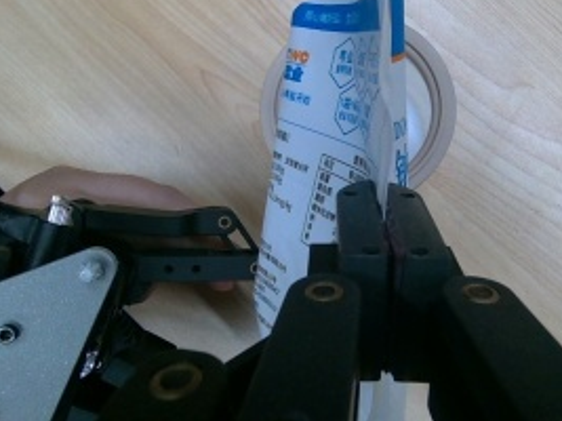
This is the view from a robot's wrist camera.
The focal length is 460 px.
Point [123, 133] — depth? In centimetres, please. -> 29.7 cm.
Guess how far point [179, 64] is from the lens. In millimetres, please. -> 292 mm.
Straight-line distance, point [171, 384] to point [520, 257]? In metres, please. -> 0.249 m.
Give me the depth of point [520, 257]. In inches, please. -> 10.1 in.
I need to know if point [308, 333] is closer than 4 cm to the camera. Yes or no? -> No.
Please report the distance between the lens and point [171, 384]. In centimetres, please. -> 6.1 cm.
